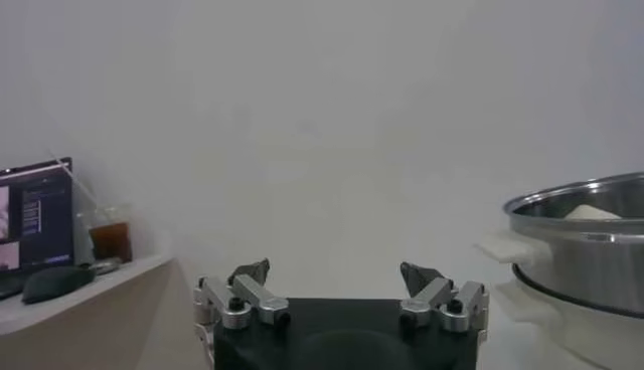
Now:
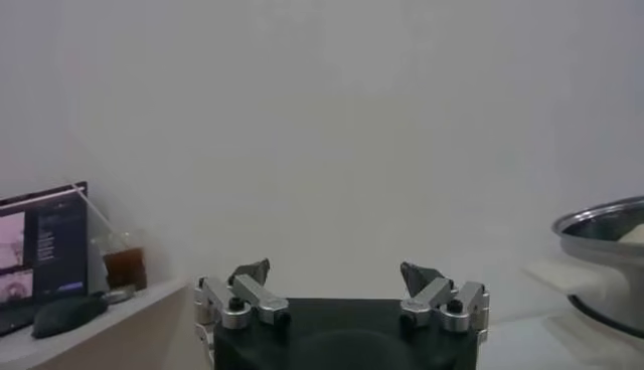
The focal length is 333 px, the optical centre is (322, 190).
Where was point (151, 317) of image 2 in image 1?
[137, 289]
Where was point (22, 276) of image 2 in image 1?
[8, 249]
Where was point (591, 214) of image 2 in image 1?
[539, 197]
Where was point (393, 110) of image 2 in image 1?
[372, 94]
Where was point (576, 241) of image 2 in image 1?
[522, 219]
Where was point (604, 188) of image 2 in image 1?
[563, 174]
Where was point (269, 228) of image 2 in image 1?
[251, 206]
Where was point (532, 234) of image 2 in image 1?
[497, 216]
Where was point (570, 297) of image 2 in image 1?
[513, 266]
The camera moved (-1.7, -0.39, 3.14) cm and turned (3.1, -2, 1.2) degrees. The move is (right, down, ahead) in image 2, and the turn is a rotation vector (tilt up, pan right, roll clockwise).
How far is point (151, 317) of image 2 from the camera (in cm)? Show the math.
Same point in image 1: (137, 289)
Lens distortion: small
Corrected for the turn = (137, 289) rotated by (-3.1, 2, -1.2) degrees = (151, 311)
Parallax in y = 311 − 317 = -6 px, too small to triangulate
Estimated depth ≈ 71.3 cm
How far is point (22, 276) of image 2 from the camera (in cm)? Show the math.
Same point in image 1: (8, 249)
Lens distortion: small
Corrected for the turn = (8, 249) rotated by (-3.1, 2, -1.2) degrees = (27, 272)
Parallax in x = 27 − 22 = 5 px, too small to triangulate
Estimated depth ≈ 69.4 cm
